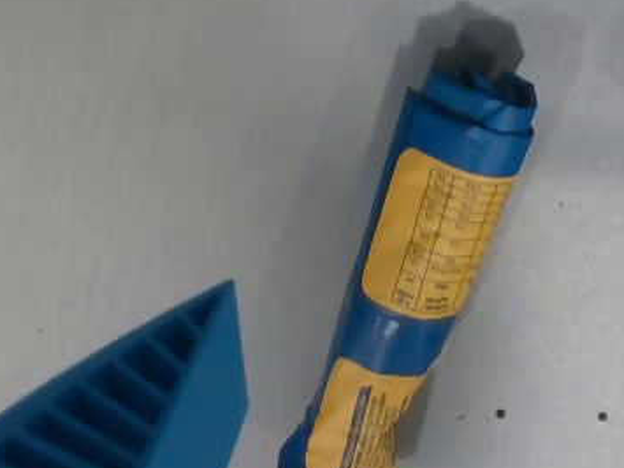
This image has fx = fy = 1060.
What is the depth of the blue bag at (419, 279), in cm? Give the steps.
Physical size ≈ 3.5 cm
Edge pixels: (359, 256), (467, 299)
Size in pixels = √((467 - 359)² + (299 - 256)²) = 116 px
Depth = focal length · physical size / size in pixels = 1060 · 3.5 / 116 = 32.0 cm
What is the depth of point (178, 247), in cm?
34.4
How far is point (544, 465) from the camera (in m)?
0.385
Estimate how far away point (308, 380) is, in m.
0.367
